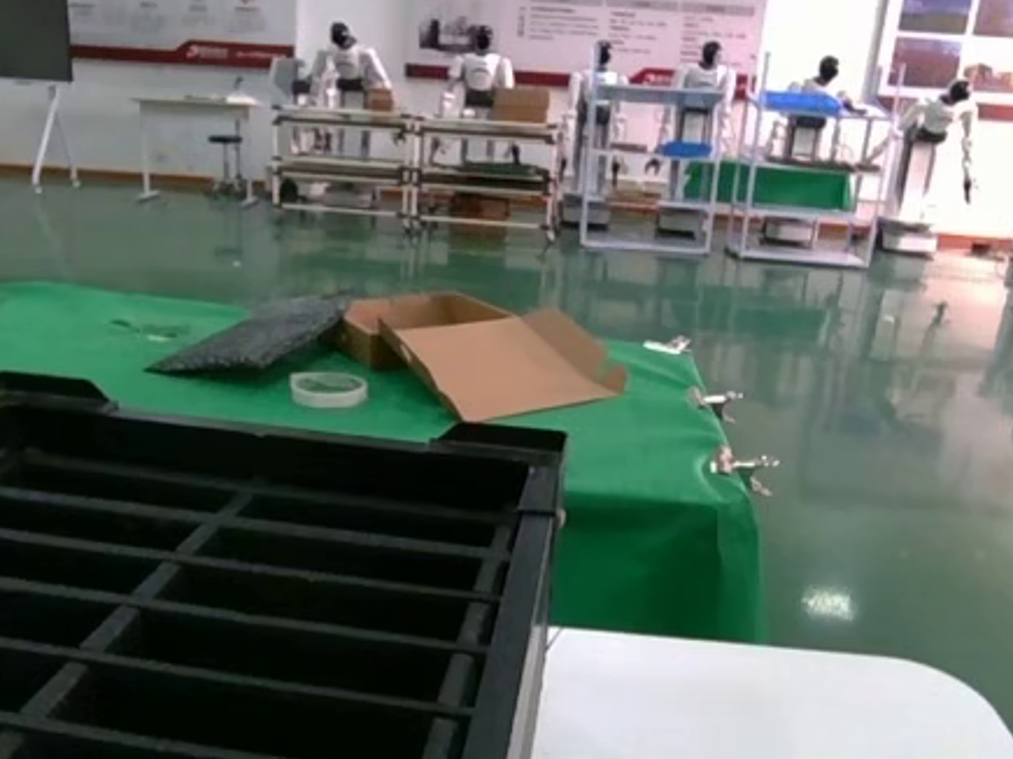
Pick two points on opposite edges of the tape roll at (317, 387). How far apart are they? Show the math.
Actual span ~ 8.7 cm
Edges: (292, 391), (366, 391)
Span in the image = 366 - 292 = 74 px
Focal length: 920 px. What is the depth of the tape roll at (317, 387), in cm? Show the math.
Distance from the camera = focal length * actual span / span in the image = 920 * 8.7 / 74 = 108.2 cm
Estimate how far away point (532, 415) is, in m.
1.090
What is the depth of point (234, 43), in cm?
706.8
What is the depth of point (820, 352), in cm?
441.2
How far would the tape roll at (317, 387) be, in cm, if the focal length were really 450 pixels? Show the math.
Distance from the camera = focal length * actual span / span in the image = 450 * 8.7 / 74 = 52.9 cm
